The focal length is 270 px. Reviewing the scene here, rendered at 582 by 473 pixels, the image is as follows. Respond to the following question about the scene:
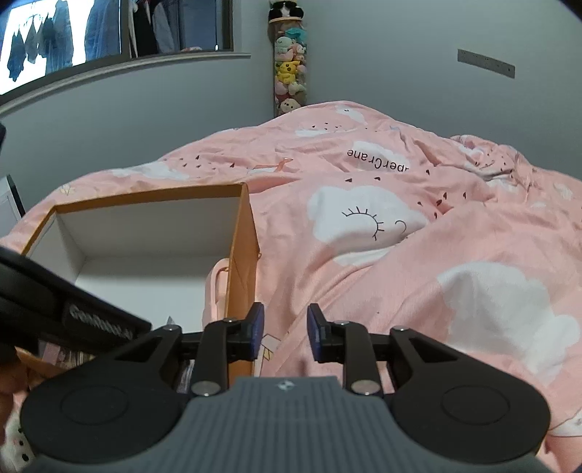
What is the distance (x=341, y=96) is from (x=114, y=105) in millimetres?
1664

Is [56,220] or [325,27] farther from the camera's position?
[325,27]

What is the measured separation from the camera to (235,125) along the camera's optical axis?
194.1 centimetres

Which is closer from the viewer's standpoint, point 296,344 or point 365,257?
point 296,344

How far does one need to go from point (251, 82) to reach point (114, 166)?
125.2cm

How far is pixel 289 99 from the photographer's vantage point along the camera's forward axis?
6.740 feet

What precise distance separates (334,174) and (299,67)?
6.472ft

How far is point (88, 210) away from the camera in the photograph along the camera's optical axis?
0.950ft

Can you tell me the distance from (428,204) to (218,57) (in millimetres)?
1836

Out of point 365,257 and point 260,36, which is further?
point 260,36

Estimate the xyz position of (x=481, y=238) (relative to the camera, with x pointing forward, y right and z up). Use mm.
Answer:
(297, 263, 9)

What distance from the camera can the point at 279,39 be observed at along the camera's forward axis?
173.7 centimetres

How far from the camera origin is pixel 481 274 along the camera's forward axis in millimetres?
173

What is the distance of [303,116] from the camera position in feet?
3.157

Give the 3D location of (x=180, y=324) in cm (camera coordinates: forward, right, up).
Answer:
(28.5, -12.0, -9.0)

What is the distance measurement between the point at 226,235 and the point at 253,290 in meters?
0.080

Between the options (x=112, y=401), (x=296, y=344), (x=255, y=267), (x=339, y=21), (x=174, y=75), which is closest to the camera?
(x=112, y=401)

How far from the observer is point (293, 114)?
992 millimetres

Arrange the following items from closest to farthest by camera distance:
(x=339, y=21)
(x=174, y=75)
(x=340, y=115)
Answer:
(x=340, y=115) < (x=174, y=75) < (x=339, y=21)

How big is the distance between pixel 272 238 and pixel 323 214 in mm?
76

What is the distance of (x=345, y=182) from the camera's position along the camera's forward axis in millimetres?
381

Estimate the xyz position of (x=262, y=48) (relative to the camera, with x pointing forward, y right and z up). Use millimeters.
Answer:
(1807, -197, 1614)

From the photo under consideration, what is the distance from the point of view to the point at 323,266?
29.1 centimetres
